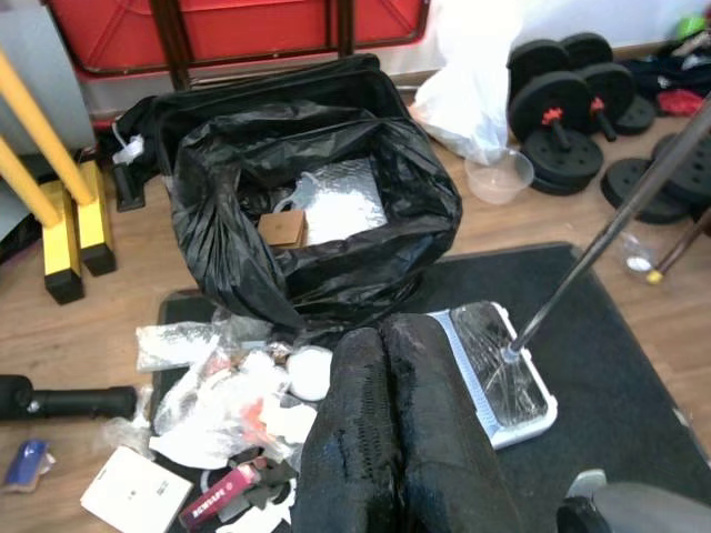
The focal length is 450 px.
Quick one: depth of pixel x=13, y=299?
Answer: roughly 90.7 cm
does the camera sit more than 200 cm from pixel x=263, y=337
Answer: no
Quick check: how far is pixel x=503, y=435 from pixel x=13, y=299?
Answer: roughly 98.8 cm
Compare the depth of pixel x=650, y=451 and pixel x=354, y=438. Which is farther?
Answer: pixel x=650, y=451
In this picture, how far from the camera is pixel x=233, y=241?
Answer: roughly 70.6 cm
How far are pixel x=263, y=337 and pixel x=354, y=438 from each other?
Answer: roughly 77.5 cm
